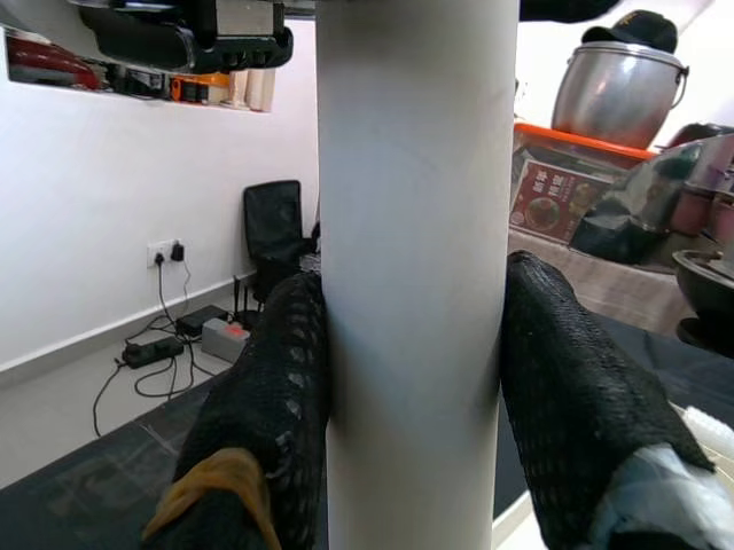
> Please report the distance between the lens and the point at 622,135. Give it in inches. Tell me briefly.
Close to 41.2 in.
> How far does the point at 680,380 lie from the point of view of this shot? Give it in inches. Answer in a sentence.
I'd estimate 22.0 in.
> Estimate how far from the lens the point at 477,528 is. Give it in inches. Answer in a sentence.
I'd estimate 3.6 in.
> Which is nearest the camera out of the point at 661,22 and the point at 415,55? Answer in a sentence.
The nearer one is the point at 415,55.
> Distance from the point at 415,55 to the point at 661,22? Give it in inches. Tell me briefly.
Roughly 49.8 in in a straight line.
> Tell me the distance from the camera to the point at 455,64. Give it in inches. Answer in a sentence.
That's 2.7 in.
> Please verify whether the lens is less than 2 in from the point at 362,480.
Nope.
